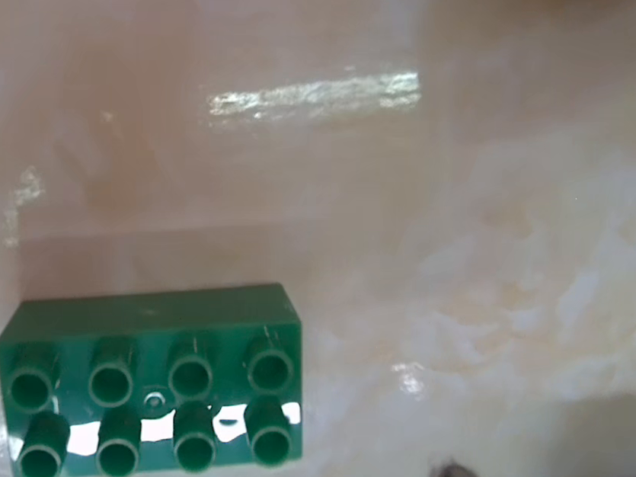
For the spot at pixel (x=100, y=88) versus the spot at pixel (x=614, y=468), the deeper object is the spot at pixel (x=614, y=468).
Along the camera's viewing axis, the spot at pixel (x=618, y=143) is fifteen centimetres out.
The camera sees the spot at pixel (x=272, y=222) at a depth of twelve centimetres.
Taking depth into account, the spot at pixel (x=159, y=20) and the spot at pixel (x=100, y=88) are two centimetres apart.
Measured from the camera, the closer of the spot at pixel (x=414, y=216) and the spot at pixel (x=159, y=20) is the spot at pixel (x=159, y=20).
Looking through the camera, the spot at pixel (x=213, y=40) is about eleven centimetres away.
The spot at pixel (x=618, y=143) and the spot at pixel (x=272, y=222) are nine centimetres apart.
